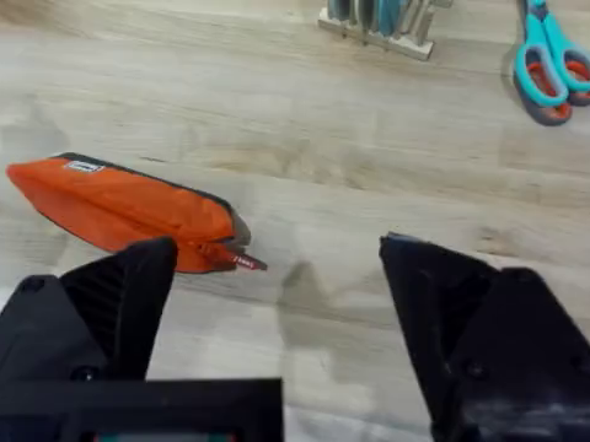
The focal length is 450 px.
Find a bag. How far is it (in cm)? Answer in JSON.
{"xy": [118, 208], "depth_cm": 41.2}
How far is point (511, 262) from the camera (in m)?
0.439
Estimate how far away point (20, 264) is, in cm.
50.0
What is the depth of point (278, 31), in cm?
51.4
